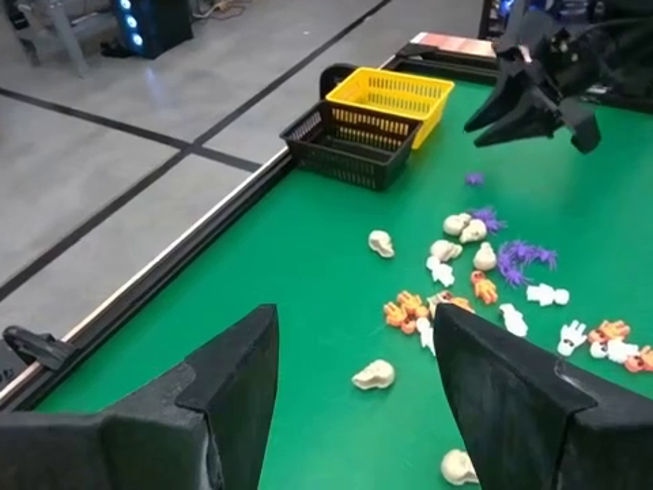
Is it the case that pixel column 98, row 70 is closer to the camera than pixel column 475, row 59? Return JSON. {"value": false}
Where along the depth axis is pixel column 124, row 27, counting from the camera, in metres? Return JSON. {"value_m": 2.77}
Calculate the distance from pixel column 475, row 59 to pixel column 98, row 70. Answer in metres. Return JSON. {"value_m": 2.77}
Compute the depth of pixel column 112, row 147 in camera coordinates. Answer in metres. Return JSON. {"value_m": 2.12}
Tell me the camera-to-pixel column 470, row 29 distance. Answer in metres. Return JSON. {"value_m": 2.92}
